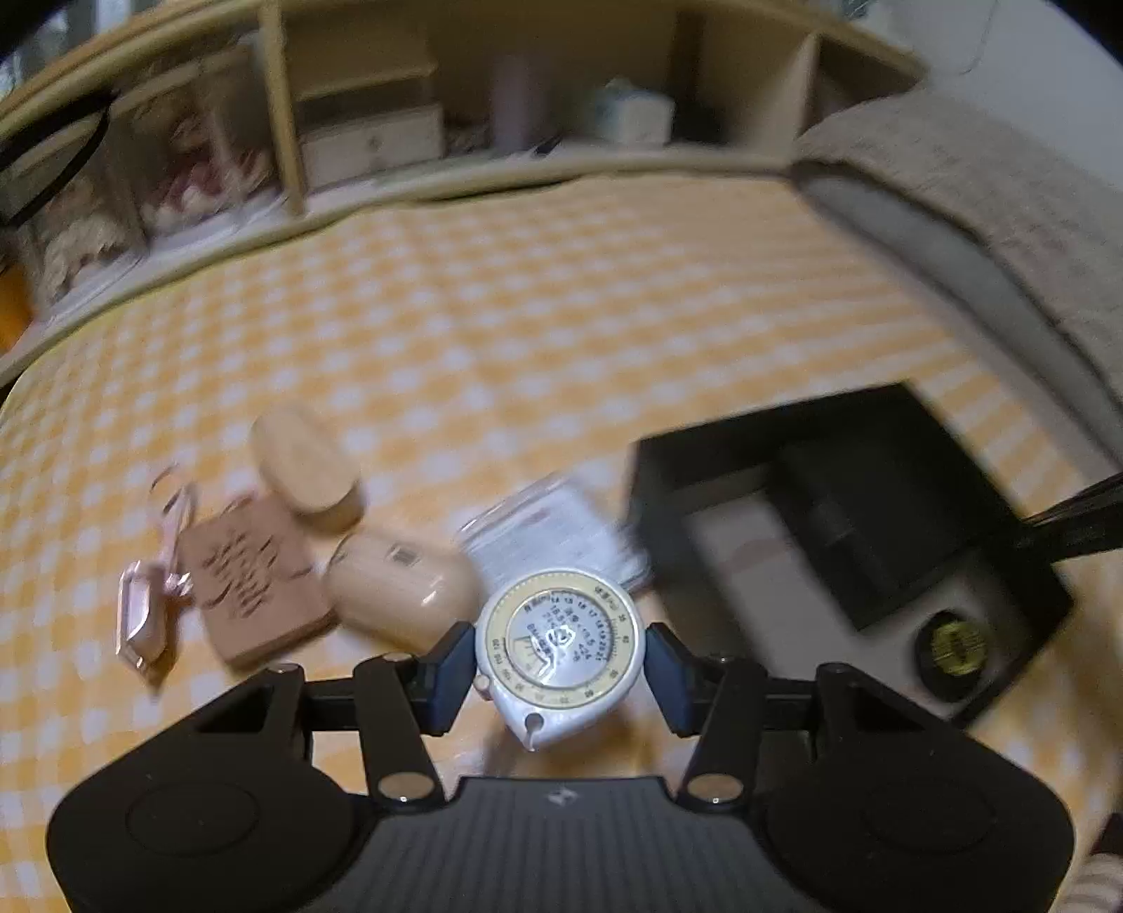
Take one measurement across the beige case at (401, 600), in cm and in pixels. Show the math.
True size ≈ 4.7 cm
Endpoints: (390, 643), (417, 540)
Size in the image = √((417 − 390)² + (643 − 540)²) = 106 px
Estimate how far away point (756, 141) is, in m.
0.674
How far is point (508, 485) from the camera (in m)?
0.285
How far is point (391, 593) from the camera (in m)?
0.210
